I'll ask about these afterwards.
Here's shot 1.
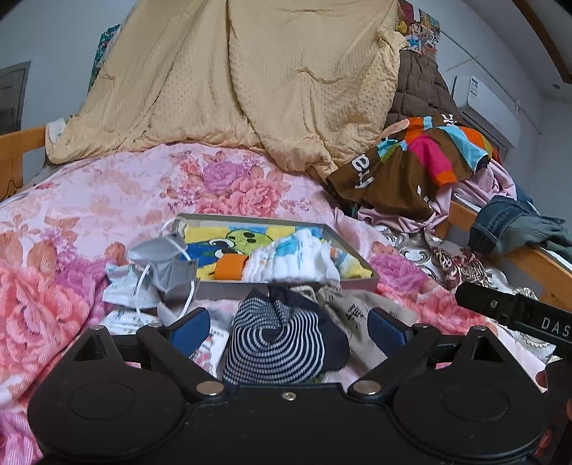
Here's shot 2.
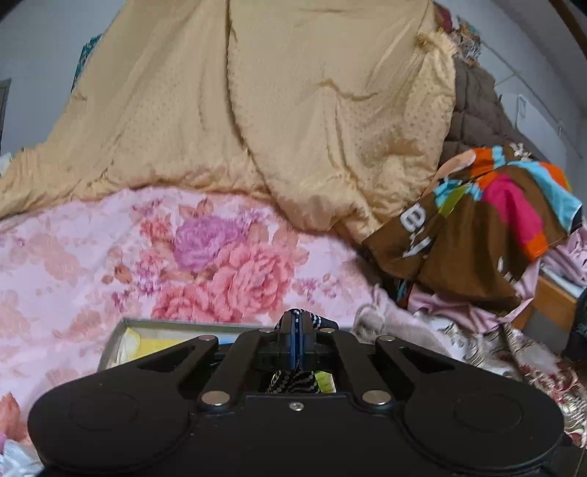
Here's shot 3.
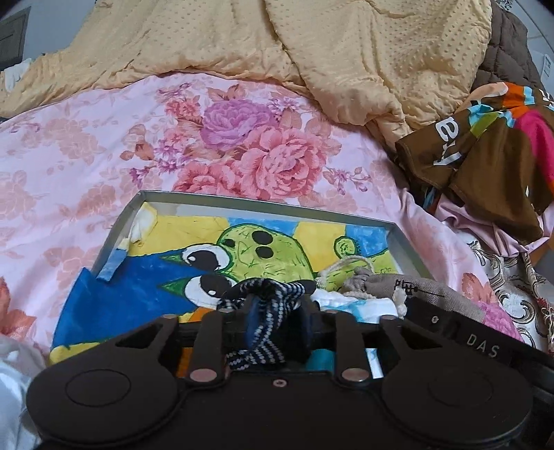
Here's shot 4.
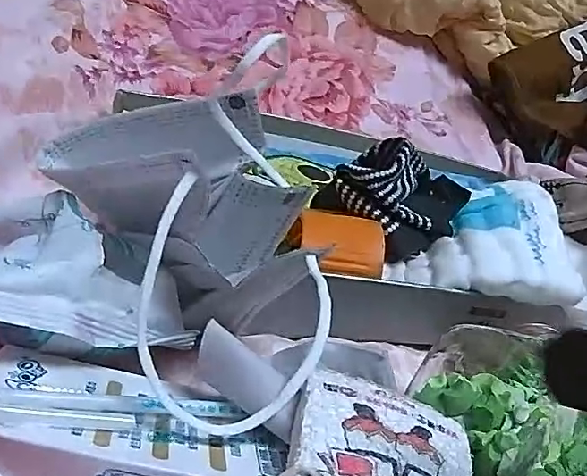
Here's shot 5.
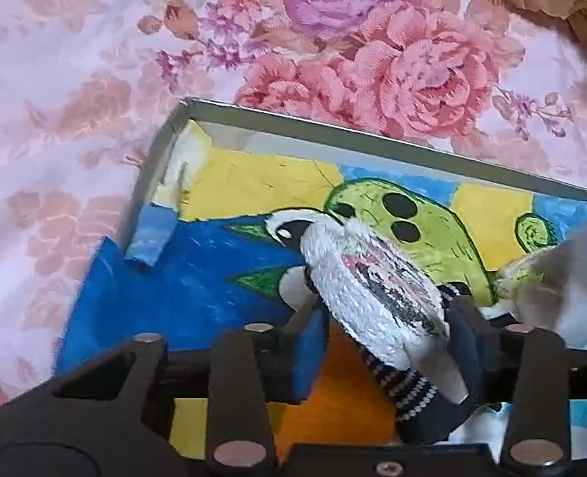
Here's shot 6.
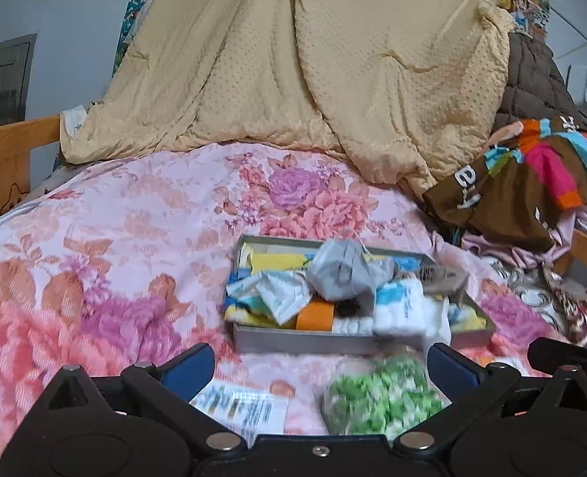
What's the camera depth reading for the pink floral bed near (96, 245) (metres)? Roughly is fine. 0.33m
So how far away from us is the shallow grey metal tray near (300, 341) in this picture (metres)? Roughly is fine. 0.34m
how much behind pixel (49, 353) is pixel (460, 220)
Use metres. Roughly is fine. 0.49m
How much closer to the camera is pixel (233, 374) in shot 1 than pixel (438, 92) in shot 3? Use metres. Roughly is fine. 0.21m
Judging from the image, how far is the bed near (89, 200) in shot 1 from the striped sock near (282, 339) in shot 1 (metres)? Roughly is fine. 0.42m
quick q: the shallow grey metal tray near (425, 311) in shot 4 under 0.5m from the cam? Yes
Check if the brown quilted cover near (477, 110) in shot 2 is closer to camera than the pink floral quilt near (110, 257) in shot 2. No
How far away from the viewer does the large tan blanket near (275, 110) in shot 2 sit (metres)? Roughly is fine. 0.69m
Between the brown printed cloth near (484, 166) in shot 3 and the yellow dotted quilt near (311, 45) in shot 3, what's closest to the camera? The brown printed cloth
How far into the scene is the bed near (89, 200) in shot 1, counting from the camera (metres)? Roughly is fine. 0.38m
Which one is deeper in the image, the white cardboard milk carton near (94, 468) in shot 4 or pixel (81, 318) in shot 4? Pixel (81, 318) in shot 4
